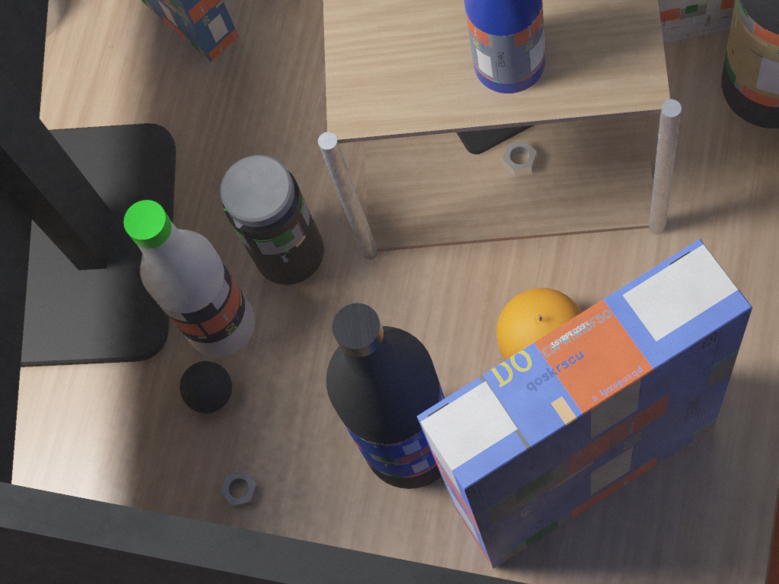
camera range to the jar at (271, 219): 1136 millimetres
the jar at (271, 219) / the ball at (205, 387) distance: 157 millimetres
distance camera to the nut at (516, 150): 1264 millimetres
